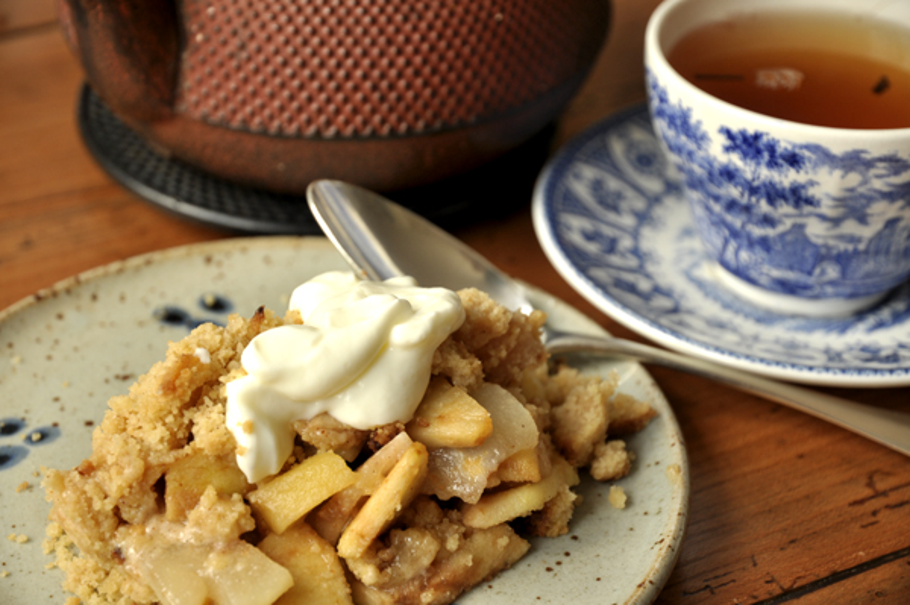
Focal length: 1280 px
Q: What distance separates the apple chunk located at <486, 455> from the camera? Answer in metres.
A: Looks like 0.277 m.
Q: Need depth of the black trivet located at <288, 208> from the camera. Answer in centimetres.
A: Looks like 39.8 cm.
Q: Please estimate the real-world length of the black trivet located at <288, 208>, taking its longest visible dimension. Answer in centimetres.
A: About 13.7 cm, I think.
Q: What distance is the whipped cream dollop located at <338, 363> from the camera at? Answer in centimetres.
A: Looks like 26.8 cm.
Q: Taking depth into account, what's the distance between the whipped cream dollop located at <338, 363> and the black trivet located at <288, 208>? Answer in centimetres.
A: The distance is about 14.0 cm.
